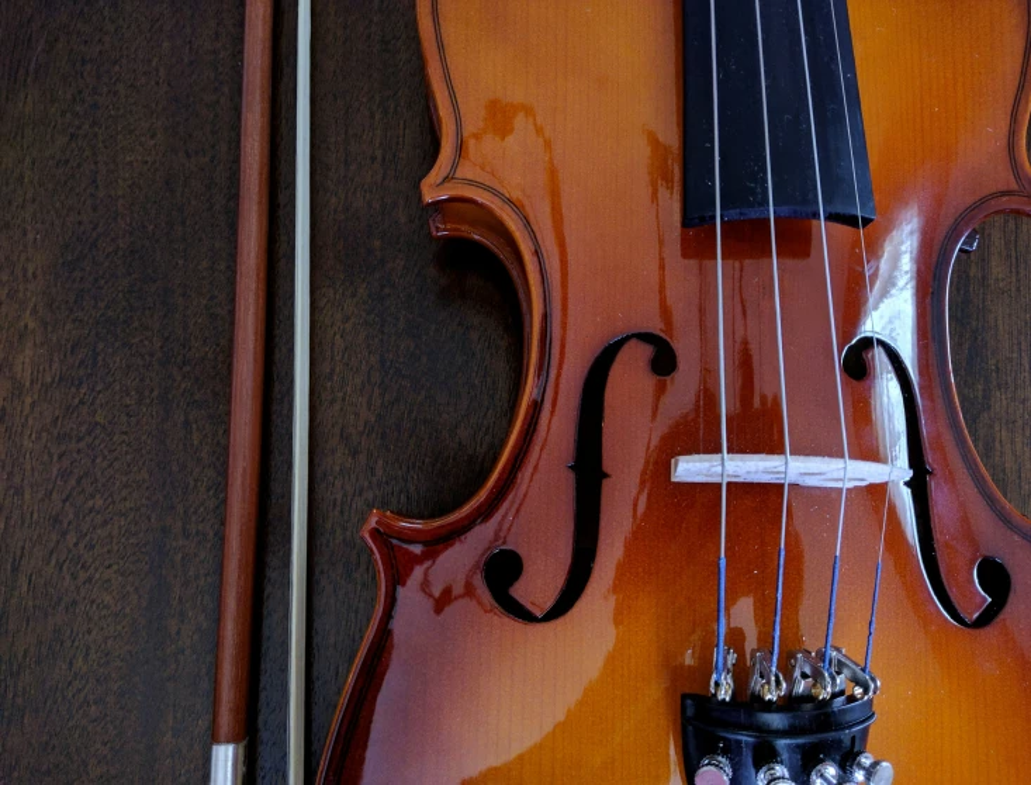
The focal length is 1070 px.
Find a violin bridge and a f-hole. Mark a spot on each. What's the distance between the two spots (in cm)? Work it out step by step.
Violin bridge: at (793, 467), depth: about 19.5 cm
F-hole: at (920, 495), depth: about 20.6 cm
Difference in the image plane: about 2.8 cm
Depth difference = 20.6 - 19.5 = 1.1 cm
Total distance = sqrt(difference in the image plane^2 + depth difference^2) = sqrt(2.8^2 + 1.1^2) = 3.0 cm
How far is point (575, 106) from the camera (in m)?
0.22
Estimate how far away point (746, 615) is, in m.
0.20
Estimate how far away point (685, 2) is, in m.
0.23
